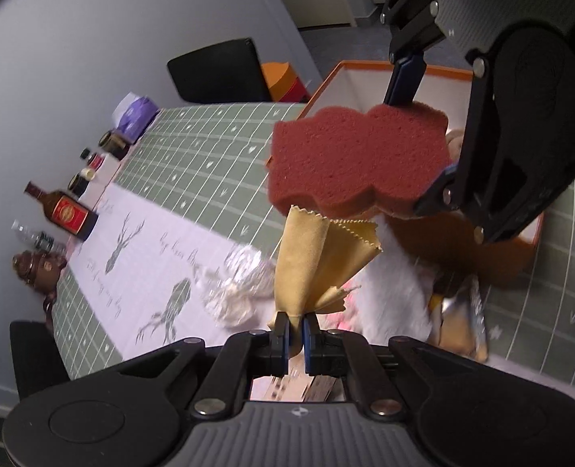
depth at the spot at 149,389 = 6.0cm
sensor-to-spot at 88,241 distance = 74.1cm
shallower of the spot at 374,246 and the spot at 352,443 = the spot at 352,443
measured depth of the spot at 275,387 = 25.7cm
